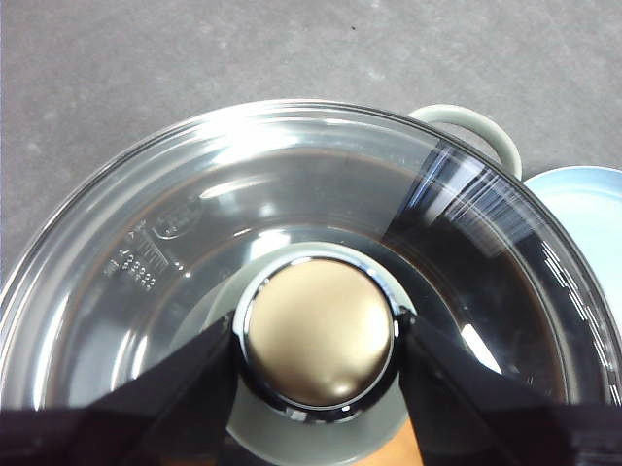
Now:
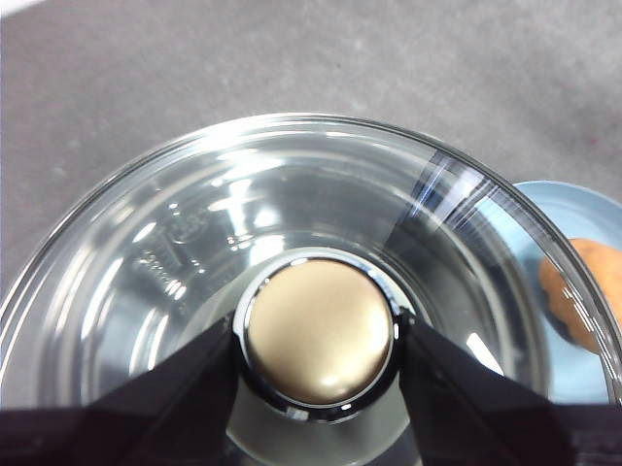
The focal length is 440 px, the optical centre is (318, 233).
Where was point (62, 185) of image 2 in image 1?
[37, 164]
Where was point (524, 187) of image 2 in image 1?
[561, 174]
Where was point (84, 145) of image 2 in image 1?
[61, 117]
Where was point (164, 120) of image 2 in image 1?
[153, 89]
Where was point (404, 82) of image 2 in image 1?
[428, 48]
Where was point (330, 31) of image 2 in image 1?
out of view
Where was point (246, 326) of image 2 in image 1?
moved
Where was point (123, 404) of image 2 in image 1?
on the gripper
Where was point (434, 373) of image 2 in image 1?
on the gripper
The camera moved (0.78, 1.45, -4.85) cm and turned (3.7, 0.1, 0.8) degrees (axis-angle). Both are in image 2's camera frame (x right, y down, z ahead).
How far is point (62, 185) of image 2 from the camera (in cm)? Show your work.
Same point in image 1: (37, 164)
Lens distortion: small
With the camera's turn undone = (37, 164) rotated by (-3.7, -0.1, -0.8) degrees = (37, 197)
Parallax in x = 37 - 62 = -25 px
Pixels from centre = 37 - 318 = -281 px
Depth = (focal length * move right - pixels from centre * move ahead) / parallax = (440 * 0.78 - (-281) * (-4.85)) / (-25) = (343.2 - 1362.85) / (-25) = -1019.65 / (-25) = 40.8 cm
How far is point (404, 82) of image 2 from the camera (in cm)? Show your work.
Same point in image 1: (428, 48)
Lens distortion: small
With the camera's turn undone = (428, 48) rotated by (-3.7, -0.1, -0.8) degrees = (422, 79)
Parallax in x = 422 - 404 = 18 px
Pixels from centre = 422 - 318 = 104 px
Depth = (focal length * move right - pixels from centre * move ahead) / parallax = (440 * 0.78 - 104 * (-4.85)) / 18 = (343.2 - (-504.4)) / 18 = 847.6 / 18 = 47.1 cm
